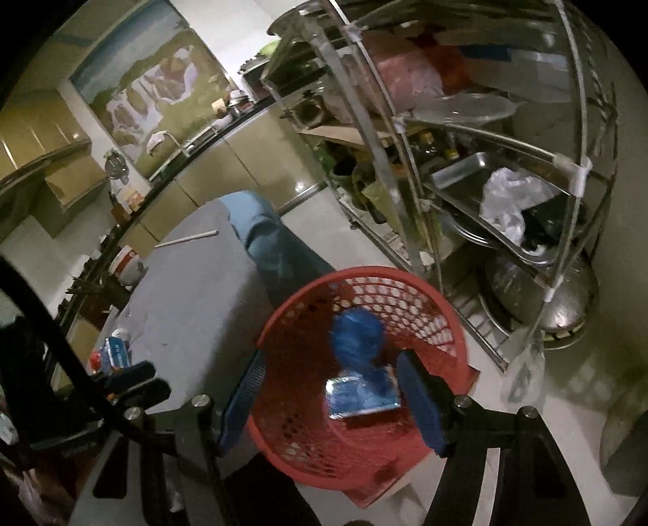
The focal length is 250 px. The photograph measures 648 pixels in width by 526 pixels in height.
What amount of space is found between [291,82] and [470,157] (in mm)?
1511

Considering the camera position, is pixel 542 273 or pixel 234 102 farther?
pixel 234 102

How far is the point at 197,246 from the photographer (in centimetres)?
49.0

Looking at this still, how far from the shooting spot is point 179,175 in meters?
1.323

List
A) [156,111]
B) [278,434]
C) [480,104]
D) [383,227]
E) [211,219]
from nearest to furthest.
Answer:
[278,434]
[480,104]
[211,219]
[383,227]
[156,111]

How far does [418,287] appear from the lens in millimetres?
241

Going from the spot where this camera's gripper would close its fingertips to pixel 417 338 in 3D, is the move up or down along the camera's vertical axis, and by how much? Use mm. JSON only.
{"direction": "down", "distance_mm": 30}

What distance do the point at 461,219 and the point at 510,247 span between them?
5.03 inches

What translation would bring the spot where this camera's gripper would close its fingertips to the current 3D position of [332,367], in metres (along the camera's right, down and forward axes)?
(0.005, 0.080, 0.209)

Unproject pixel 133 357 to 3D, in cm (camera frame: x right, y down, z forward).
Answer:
(-37.1, 14.0, 35.4)

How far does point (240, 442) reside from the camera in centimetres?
24.1

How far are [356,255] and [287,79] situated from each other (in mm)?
1344

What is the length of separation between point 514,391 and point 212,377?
51.9cm

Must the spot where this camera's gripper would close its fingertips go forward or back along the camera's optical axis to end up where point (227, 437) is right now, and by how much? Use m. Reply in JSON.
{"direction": "back", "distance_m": 0.065}

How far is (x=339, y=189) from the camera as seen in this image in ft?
3.915

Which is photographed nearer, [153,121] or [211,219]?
[211,219]

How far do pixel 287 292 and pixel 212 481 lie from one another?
1.051 ft

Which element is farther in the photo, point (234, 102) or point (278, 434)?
point (234, 102)

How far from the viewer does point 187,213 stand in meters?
1.494

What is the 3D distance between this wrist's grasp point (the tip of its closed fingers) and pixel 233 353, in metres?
0.184

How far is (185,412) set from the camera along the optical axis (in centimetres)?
6.5

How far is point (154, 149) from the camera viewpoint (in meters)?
1.396

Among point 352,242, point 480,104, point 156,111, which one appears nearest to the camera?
point 480,104

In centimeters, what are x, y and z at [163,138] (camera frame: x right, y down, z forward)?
(-127.7, -113.8, 136.9)

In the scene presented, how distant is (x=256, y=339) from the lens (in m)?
0.297

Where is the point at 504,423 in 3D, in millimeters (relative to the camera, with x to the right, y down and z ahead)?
(63, 49, 61)

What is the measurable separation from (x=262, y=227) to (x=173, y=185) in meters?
1.467
